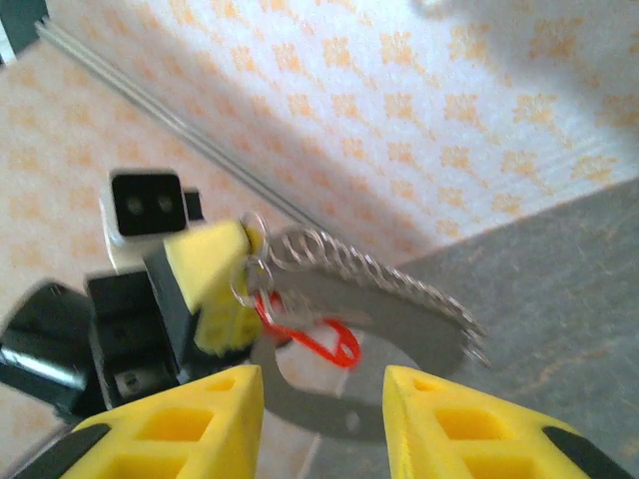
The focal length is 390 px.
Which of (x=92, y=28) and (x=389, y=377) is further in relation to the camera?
(x=92, y=28)

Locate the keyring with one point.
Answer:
[375,270]

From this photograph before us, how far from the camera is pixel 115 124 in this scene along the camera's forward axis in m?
0.843

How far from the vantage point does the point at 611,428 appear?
35.8cm

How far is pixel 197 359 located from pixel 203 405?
0.399 feet

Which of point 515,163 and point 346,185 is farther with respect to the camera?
point 346,185

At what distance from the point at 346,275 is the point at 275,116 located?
0.634 meters

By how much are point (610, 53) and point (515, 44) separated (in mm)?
97

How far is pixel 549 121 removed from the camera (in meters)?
0.513

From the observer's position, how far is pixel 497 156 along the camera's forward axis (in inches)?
23.28

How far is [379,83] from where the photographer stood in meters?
0.586

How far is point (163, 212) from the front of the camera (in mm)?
236

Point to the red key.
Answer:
(324,337)

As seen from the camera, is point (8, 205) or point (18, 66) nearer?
point (8, 205)

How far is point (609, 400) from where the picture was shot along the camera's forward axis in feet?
1.226

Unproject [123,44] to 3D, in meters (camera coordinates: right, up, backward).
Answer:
(-0.401, 0.384, -0.774)

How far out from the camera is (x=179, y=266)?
16.7cm

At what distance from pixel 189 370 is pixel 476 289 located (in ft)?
1.828

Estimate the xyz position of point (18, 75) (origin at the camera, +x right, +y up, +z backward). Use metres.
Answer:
(-0.619, 0.327, -0.785)
